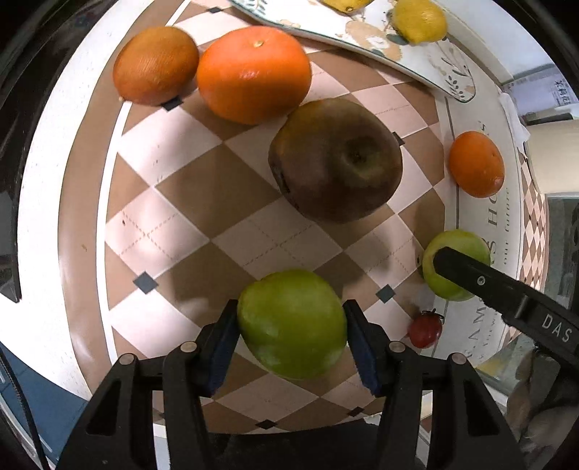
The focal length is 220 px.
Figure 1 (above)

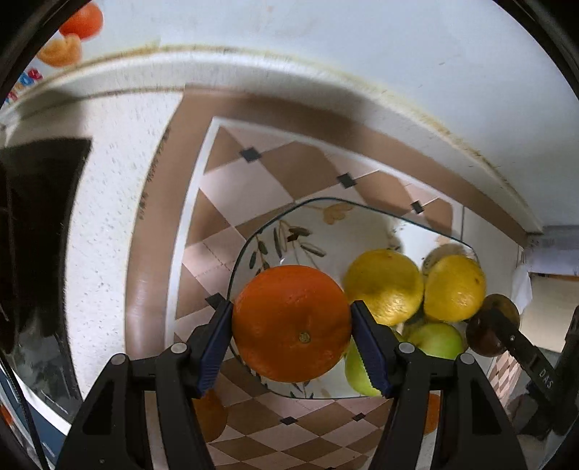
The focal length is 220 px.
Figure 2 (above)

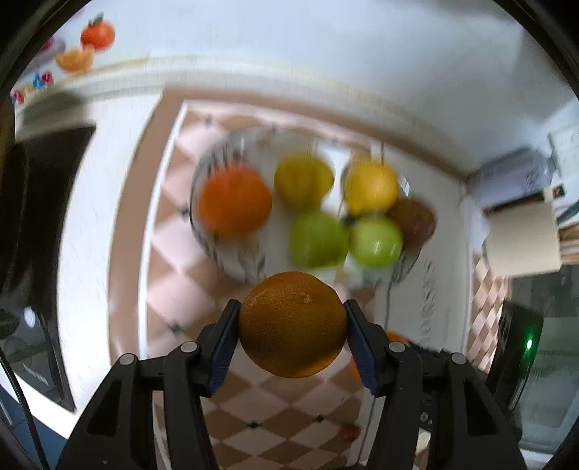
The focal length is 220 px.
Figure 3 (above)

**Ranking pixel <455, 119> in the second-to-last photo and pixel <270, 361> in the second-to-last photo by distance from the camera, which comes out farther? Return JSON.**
{"estimate": "pixel <455, 119> in the second-to-last photo"}

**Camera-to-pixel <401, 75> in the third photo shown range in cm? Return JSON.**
{"estimate_cm": 20.8}

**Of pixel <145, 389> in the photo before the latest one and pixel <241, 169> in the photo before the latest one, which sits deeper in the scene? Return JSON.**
{"estimate": "pixel <241, 169> in the photo before the latest one"}

